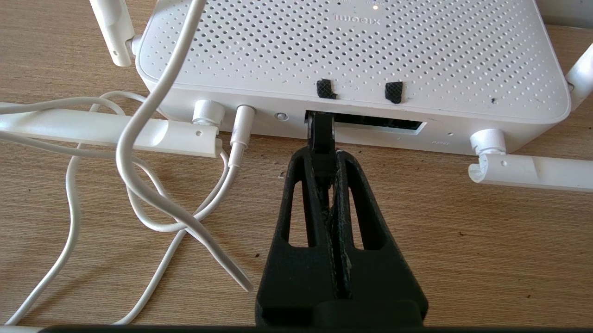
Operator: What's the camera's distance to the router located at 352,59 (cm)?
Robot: 13.3 centimeters.
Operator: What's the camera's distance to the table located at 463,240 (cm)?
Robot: 14.1 centimeters.
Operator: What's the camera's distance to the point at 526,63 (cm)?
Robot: 13.5 centimeters.
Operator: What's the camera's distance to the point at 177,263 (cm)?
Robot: 12.9 centimeters.
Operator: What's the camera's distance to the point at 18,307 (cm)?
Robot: 11.9 centimeters.
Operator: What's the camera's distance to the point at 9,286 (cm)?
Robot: 12.3 centimeters.
